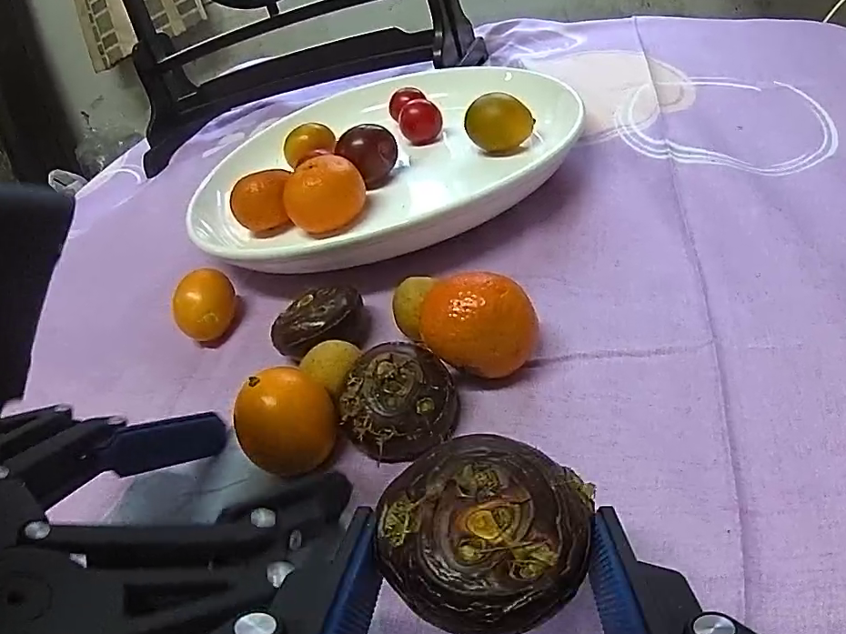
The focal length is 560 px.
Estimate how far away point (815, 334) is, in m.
0.19
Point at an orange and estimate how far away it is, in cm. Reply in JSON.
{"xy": [476, 320], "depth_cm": 19.2}
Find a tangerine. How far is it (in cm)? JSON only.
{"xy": [325, 196], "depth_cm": 27.8}
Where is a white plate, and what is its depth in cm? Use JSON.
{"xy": [461, 176], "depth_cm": 31.6}
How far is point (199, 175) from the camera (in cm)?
43.0
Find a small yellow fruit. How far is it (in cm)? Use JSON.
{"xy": [410, 291], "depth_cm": 22.3}
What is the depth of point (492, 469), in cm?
11.1
